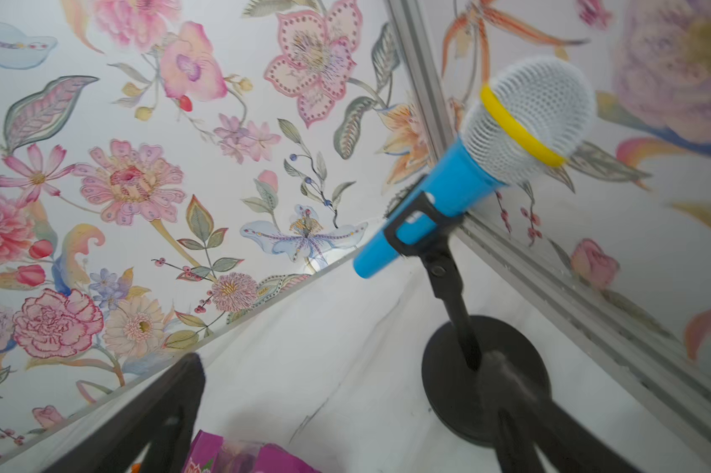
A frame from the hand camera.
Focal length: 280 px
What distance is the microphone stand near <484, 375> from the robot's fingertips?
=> 4.8 cm
